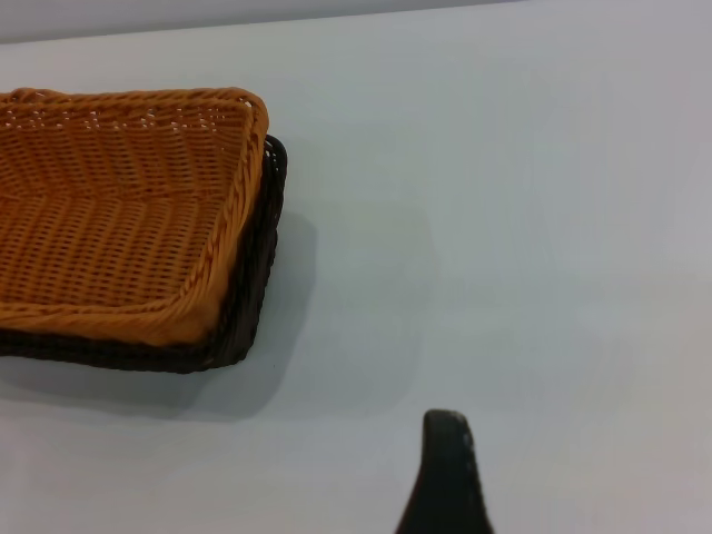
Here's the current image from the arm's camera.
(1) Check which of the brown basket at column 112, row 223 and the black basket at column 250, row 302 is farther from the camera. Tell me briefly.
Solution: the brown basket
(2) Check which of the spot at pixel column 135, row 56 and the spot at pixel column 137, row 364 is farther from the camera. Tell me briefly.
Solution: the spot at pixel column 135, row 56
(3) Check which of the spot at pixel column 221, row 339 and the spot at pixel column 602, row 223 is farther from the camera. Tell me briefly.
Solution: the spot at pixel column 602, row 223
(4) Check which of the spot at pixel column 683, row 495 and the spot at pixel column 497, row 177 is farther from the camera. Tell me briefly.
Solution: the spot at pixel column 497, row 177
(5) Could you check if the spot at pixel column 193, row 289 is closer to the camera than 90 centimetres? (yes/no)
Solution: yes
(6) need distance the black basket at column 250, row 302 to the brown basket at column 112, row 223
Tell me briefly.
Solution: Approximately 18.1 centimetres.
